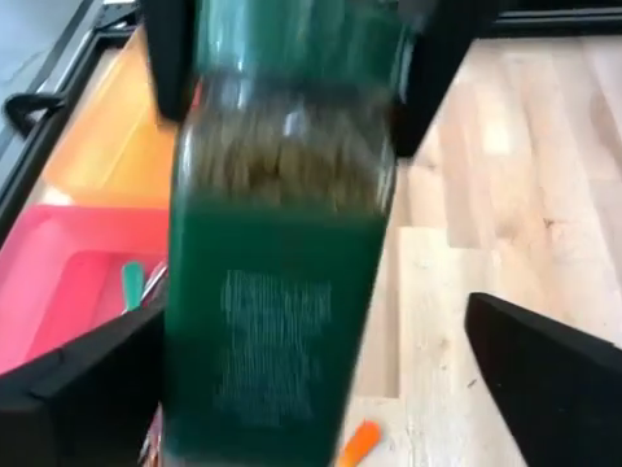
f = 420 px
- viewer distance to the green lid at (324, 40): 7.0 centimeters.
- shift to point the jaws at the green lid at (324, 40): 0.4 centimeters to the left, then 6.2 centimeters up.
